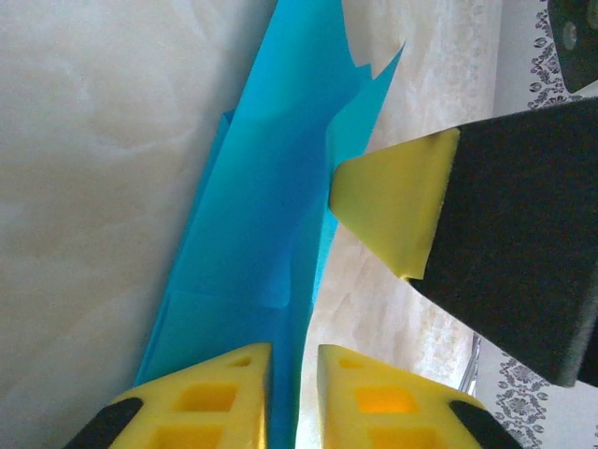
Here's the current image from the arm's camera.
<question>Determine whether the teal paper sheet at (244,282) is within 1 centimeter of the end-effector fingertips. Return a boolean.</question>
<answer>False</answer>
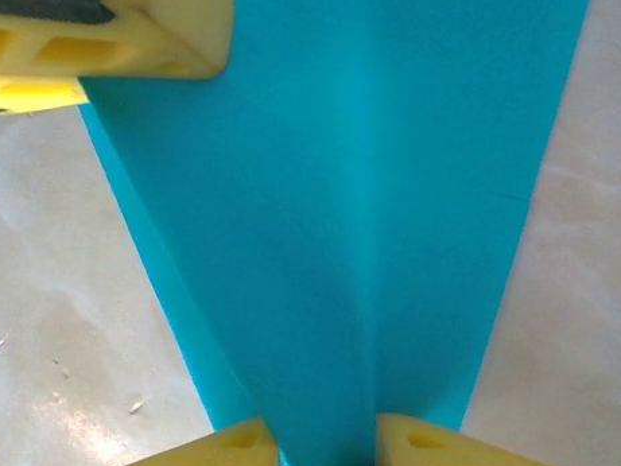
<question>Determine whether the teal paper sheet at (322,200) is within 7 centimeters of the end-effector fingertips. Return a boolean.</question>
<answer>True</answer>
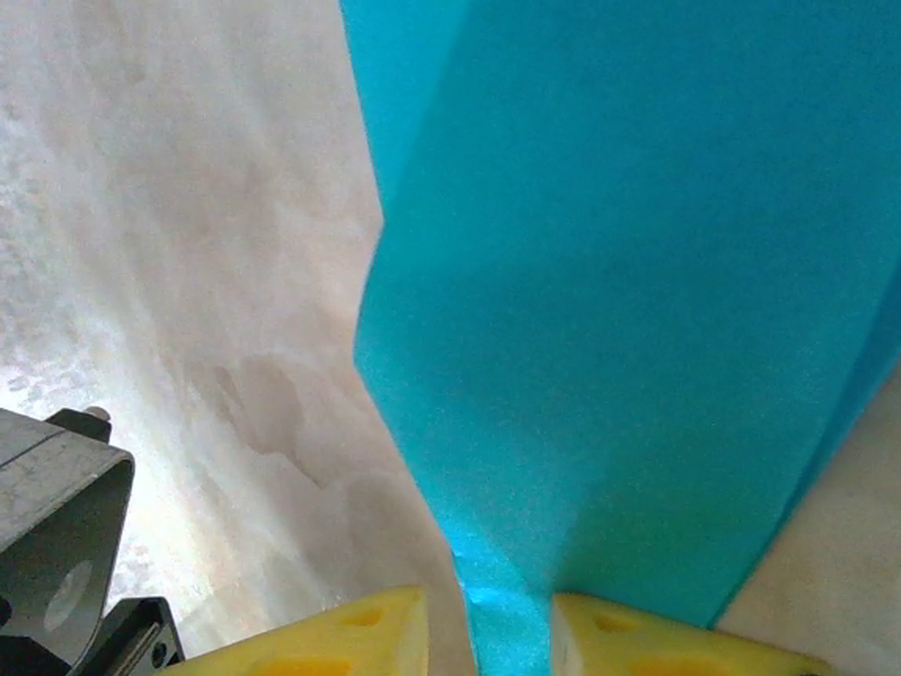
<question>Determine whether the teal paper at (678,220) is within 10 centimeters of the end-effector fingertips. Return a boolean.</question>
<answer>True</answer>
